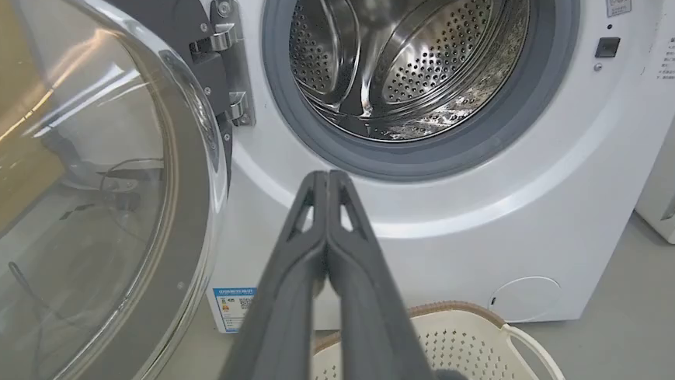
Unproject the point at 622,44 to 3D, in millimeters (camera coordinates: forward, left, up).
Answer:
(393, -308, 156)

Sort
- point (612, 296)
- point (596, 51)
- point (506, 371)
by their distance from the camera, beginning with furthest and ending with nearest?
1. point (612, 296)
2. point (506, 371)
3. point (596, 51)

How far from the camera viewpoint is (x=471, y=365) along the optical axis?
545 mm

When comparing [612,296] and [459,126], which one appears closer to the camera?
[459,126]

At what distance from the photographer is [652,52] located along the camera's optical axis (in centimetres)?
38.1

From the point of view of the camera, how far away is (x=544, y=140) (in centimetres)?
46.4

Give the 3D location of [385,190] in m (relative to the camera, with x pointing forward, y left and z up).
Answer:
(0.504, -0.061, -0.001)

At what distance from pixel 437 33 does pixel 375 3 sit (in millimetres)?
133

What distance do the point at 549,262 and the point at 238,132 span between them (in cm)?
47.3

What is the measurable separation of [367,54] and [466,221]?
0.417 m

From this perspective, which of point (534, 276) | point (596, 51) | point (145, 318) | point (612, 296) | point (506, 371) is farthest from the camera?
point (612, 296)

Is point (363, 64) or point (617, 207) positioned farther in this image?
point (363, 64)

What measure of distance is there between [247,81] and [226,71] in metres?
0.026

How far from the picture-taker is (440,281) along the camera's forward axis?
1.893ft

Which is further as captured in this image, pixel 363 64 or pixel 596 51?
pixel 363 64

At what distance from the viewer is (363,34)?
0.737m

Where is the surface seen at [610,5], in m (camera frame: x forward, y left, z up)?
(0.372, -0.282, 0.189)

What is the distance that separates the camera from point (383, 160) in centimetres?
48.9

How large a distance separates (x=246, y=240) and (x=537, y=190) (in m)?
0.389

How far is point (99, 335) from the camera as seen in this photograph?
31.2cm

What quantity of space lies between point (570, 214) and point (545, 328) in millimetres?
264

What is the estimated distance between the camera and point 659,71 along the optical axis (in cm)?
39.2

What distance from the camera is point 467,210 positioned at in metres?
0.520
